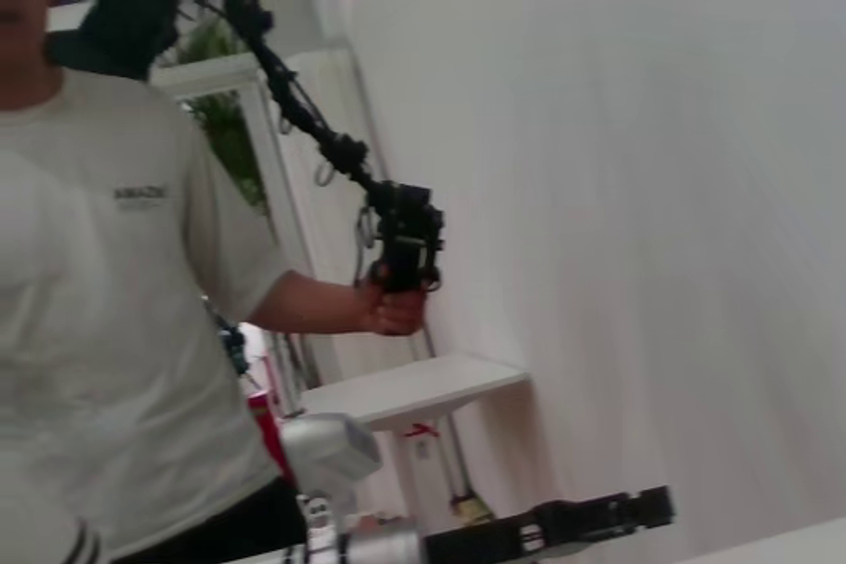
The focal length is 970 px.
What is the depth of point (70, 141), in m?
1.076
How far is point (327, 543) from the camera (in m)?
0.559
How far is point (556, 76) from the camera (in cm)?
146.9
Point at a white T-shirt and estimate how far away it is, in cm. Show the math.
Position in the image: (123, 218)
Endpoints: (143, 86), (143, 548)
Span in pixels = 548 − 86 = 462 px
Physical span ≈ 54.2 cm
Depth = focal length × physical span ÷ span in pixels = 970 × 54.2 ÷ 462 = 113.8 cm
